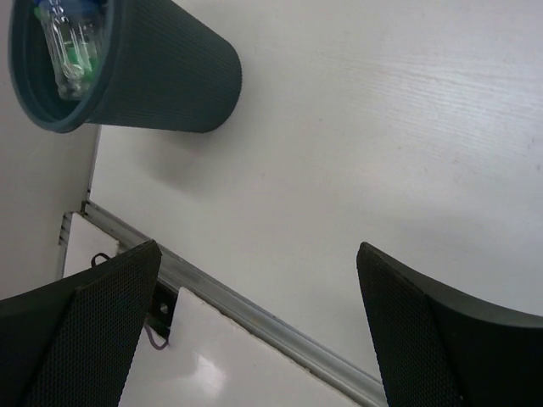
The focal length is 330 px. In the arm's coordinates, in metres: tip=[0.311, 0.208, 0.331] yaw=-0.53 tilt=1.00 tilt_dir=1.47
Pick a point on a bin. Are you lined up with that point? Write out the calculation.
Bin: at (161, 77)
Where the gripper would land if lowered straight down: (401, 219)
Error right in the picture ≈ -0.240 m
Error up in the picture ≈ 0.168 m
Picture right, in the arm's axes = (cos(yaw), sin(yaw)) = (cos(-0.53), sin(-0.53)) = (0.863, -0.506)
Picture up, in the arm's axes = (-sin(yaw), cos(yaw)) = (0.506, 0.863)
Move = error right × picture right + error up × picture up = -0.240 × (0.863, -0.506) + 0.168 × (0.506, 0.863) = (-0.122, 0.266) m
Target = tip + move = (0.311, 0.208) + (-0.122, 0.266) = (0.189, 0.474) m
Length of the move = √((-0.122)² + 0.266²) = 0.293 m
Lined up (within 0.02 m)? 0.293 ≥ 0.02, so no
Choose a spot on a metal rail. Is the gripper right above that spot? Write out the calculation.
Metal rail: at (273, 325)
Where the gripper would land if lowered straight down: (401, 219)
Error right in the picture ≈ -0.191 m
Error up in the picture ≈ -0.174 m
Picture right, in the arm's axes = (cos(yaw), sin(yaw)) = (cos(-0.53), sin(-0.53)) = (0.863, -0.506)
Picture up, in the arm's axes = (-sin(yaw), cos(yaw)) = (0.506, 0.863)
Move = error right × picture right + error up × picture up = -0.191 × (0.863, -0.506) + (-0.174) × (0.506, 0.863) = (-0.253, -0.054) m
Target = tip + move = (0.311, 0.208) + (-0.253, -0.054) = (0.058, 0.154) m
Length of the move = √((-0.253)² + (-0.054)²) = 0.259 m
Lined up (within 0.02 m)? 0.259 ≥ 0.02, so no
